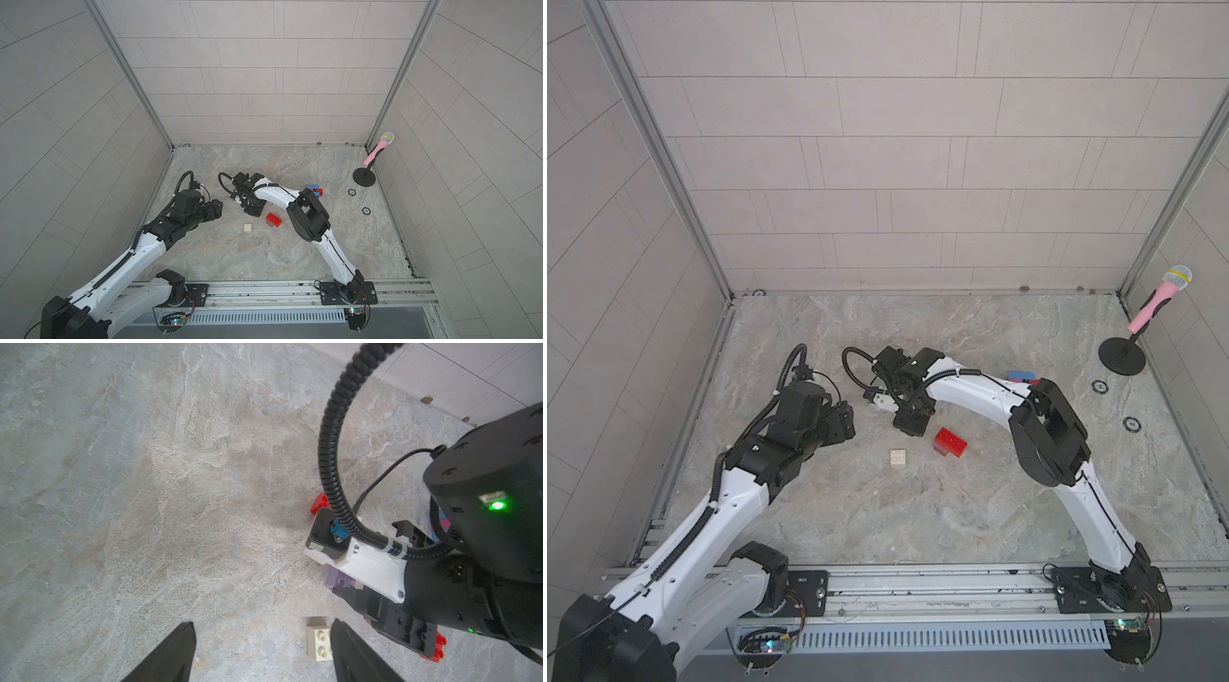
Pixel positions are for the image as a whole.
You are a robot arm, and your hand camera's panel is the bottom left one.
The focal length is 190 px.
> Which way, up or down in its own camera frame, should the end effector shift to point directly at the small cream square studded brick at (319, 642)?
down
> how far forward must the claw go to be level with the small cream square studded brick at (319, 642)
[millimeters] Leave out the unit.
73
> gripper to the small cream square studded brick at (319, 642): go left or go right?
right
